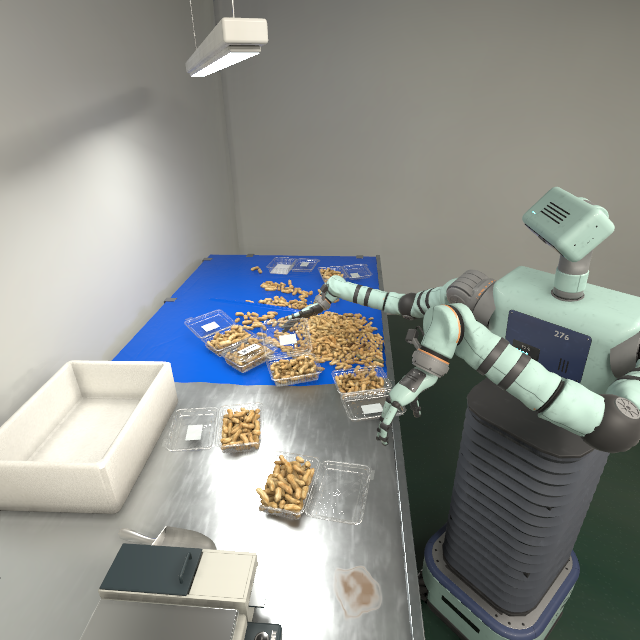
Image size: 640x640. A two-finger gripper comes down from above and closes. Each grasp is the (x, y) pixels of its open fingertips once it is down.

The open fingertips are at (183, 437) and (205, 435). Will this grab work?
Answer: Yes

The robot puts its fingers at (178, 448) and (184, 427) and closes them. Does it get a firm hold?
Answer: No

